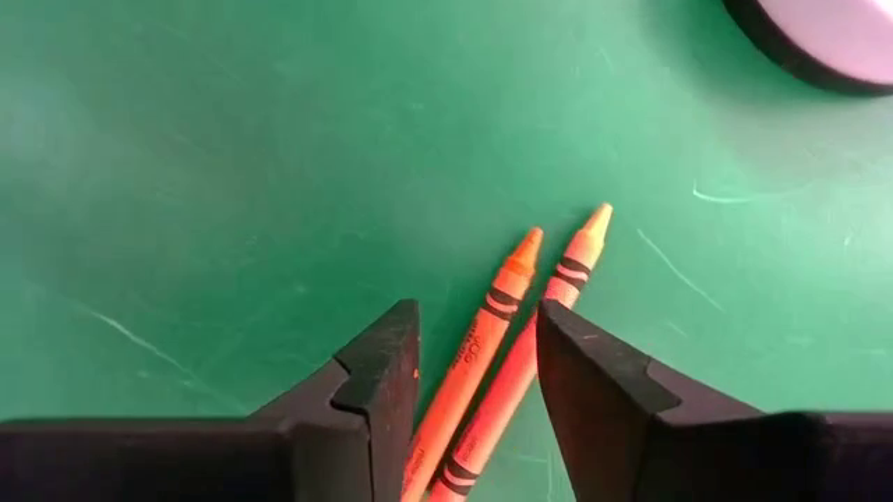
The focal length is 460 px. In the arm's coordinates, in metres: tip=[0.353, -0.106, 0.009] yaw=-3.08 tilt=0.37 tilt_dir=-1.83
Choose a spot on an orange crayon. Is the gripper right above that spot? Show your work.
Orange crayon: at (466, 460)
Going straight down, the gripper lands at: (480, 318)
Offset right in the picture: about -0.003 m
Offset up in the picture: about -0.037 m
Picture right, in the arm's axes = (cos(yaw), sin(yaw)) = (cos(-3.08), sin(-3.08)) = (-0.998, -0.062)
Picture up, in the arm's axes = (-sin(yaw), cos(yaw)) = (0.062, -0.998)
Move = offset right * picture right + offset up * picture up = -0.003 * (-0.998, -0.062) + (-0.037) * (0.062, -0.998) = (0.001, 0.037) m
Goal = tip + move = (0.353, -0.106) + (0.001, 0.037) = (0.354, -0.069) m
Length of the move = sqrt(0.001^2 + 0.037^2) = 0.037 m
Lined up (within 0.02 m)? 0.037 >= 0.02, so no
